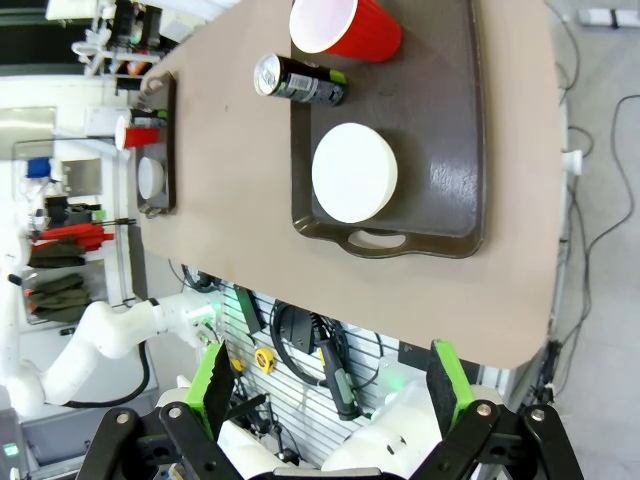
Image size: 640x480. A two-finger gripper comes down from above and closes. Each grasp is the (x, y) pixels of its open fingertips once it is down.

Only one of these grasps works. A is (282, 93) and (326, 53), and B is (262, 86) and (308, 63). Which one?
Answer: B

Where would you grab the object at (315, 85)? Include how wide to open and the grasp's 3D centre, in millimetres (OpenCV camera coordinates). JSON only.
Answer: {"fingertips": [[278, 105], [293, 50]], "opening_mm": 72, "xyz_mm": [-43, -209, 413]}

